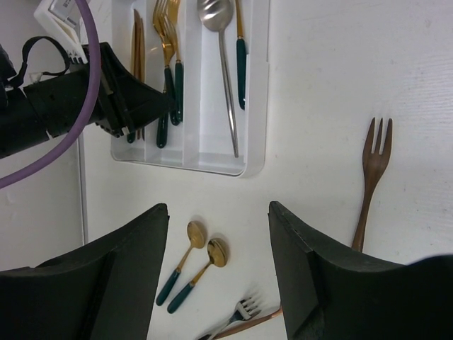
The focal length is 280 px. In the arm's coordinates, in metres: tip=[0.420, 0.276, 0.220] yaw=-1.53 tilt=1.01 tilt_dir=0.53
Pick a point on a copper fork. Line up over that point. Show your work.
Copper fork: pixel (371, 177)
Spot straight below the gripper: (328, 185)
Offset right in the picture: about 0.042 m
Offset up in the picture: about 0.009 m
Picture right, in the arm's axes = (cos(yaw), sin(yaw)) = (cos(-1.53), sin(-1.53)) = (0.041, -0.999)
Picture up, in the arm's axes = (-sin(yaw), cos(yaw)) = (0.999, 0.041)
Move = offset right * picture right + offset up * picture up = 0.042 * (0.041, -0.999) + 0.009 * (0.999, 0.041) = (0.011, -0.042) m
New position = tip + move = (0.420, 0.276) + (0.011, -0.042) = (0.431, 0.234) m
Length of the move = sqrt(0.011^2 + (-0.042)^2) = 0.043 m
Lined up already (within 0.02 m)? 0.043 >= 0.02, so no
